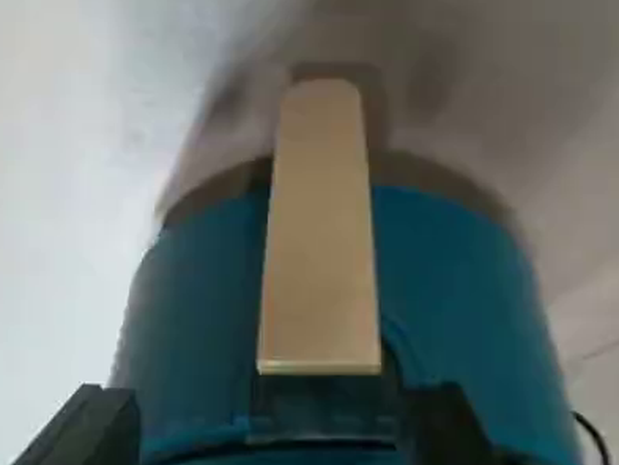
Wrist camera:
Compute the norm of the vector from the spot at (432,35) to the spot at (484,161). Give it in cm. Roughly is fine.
8 centimetres.
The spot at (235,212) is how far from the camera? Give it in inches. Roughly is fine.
10 inches.
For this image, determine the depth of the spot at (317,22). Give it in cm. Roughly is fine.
24 centimetres.
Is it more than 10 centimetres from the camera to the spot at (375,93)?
Yes.
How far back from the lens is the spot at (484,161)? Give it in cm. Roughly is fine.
29 centimetres.
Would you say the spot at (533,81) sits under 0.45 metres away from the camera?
Yes.
